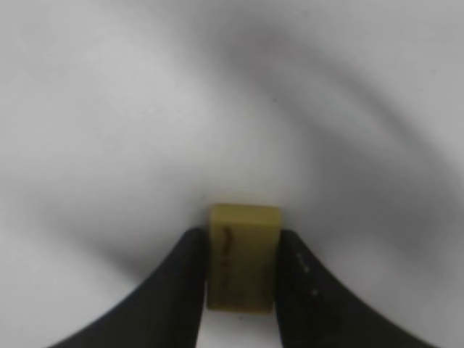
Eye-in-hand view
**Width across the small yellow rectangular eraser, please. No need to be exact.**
20 mm

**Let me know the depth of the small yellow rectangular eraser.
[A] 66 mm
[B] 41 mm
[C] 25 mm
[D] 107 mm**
D

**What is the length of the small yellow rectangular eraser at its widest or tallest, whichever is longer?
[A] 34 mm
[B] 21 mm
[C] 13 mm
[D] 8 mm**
A

